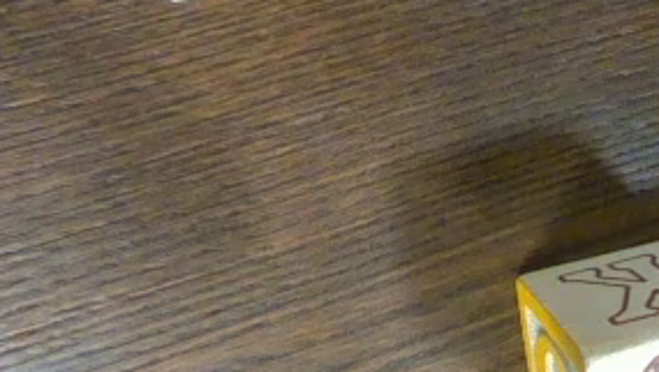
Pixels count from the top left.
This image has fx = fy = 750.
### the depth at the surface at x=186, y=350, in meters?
Around 0.13 m.

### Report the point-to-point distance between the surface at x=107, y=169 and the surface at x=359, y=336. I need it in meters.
Around 0.05 m.

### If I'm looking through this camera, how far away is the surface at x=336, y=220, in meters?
Around 0.12 m.

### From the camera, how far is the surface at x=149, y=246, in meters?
Around 0.12 m.

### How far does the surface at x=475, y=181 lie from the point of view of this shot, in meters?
Around 0.12 m.

